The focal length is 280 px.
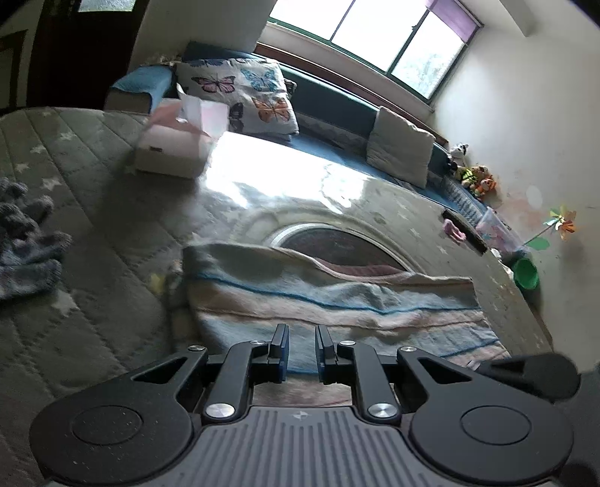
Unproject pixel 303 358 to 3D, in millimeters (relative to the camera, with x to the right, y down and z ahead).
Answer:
(0, 65, 186)

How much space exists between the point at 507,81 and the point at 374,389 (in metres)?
3.069

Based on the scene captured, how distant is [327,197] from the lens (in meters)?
0.412

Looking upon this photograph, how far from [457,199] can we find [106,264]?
8.182 ft

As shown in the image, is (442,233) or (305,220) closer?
(305,220)

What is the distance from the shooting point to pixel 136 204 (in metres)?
0.232

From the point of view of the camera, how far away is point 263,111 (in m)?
1.240

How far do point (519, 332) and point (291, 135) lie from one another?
1386 millimetres

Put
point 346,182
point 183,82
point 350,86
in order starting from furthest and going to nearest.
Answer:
1. point 350,86
2. point 183,82
3. point 346,182

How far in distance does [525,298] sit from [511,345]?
1729mm

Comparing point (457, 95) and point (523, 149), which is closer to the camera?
point (523, 149)

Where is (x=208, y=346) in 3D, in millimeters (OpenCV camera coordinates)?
(-58, 50, 159)

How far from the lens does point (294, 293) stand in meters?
0.226

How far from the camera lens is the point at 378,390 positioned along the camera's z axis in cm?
6.9

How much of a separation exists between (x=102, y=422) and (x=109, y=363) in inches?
4.64

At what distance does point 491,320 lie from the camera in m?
0.397

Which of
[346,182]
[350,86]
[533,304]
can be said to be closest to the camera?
[346,182]

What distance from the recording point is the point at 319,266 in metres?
0.265

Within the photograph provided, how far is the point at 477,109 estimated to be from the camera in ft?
6.639

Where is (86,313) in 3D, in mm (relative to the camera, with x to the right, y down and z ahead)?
(-147, 33, 146)

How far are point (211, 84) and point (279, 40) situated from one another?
3.922 feet

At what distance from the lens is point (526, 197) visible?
1.652m

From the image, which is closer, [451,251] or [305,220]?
[305,220]
